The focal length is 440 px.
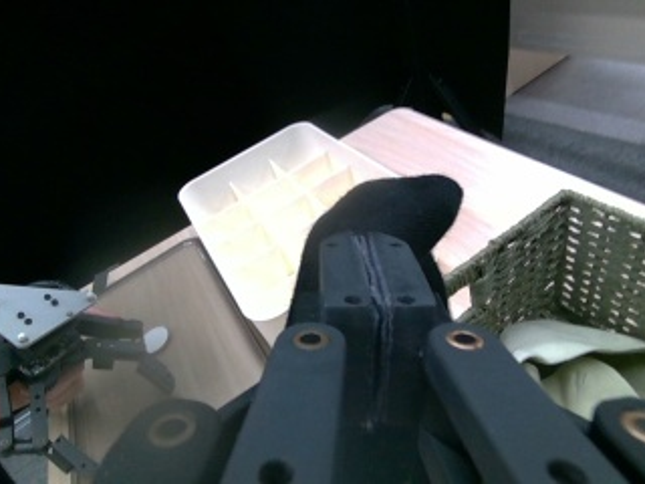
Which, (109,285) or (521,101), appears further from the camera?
(521,101)

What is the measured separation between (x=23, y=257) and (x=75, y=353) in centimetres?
114.2

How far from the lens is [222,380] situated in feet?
1.361

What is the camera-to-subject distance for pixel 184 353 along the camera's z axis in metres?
0.455

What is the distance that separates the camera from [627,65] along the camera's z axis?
5.658 ft

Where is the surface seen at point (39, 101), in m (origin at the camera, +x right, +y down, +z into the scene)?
(-0.726, -0.359, 1.111)

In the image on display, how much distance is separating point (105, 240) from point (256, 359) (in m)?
1.144

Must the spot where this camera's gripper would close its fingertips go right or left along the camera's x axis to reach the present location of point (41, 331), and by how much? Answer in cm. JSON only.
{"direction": "left", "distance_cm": 21.0}

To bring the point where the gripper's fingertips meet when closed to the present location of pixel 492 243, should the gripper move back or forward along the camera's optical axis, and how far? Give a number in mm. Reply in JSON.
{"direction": "forward", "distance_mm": 170}

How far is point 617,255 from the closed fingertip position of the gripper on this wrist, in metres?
0.253

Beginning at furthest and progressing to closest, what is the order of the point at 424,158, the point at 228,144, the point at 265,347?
1. the point at 228,144
2. the point at 424,158
3. the point at 265,347

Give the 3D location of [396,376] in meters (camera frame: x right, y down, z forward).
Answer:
(0.014, 0.026, 0.084)

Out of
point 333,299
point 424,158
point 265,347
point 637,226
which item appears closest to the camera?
point 333,299

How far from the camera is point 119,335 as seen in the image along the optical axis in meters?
0.386

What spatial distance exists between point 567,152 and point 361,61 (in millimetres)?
766

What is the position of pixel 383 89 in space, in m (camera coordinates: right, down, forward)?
(0.226, -0.557, 1.601)

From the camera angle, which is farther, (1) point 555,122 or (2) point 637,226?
(1) point 555,122

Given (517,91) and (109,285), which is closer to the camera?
(109,285)

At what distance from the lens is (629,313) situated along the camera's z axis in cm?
30.3

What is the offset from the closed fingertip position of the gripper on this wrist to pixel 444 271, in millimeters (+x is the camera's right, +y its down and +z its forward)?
(112, 21, 319)

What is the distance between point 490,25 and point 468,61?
0.510 ft

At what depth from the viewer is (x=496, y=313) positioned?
320 mm

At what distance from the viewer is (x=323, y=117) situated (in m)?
1.539

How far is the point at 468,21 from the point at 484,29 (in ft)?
0.206

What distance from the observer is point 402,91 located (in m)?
1.613

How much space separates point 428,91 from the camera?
5.218ft

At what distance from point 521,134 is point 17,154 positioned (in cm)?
164.4
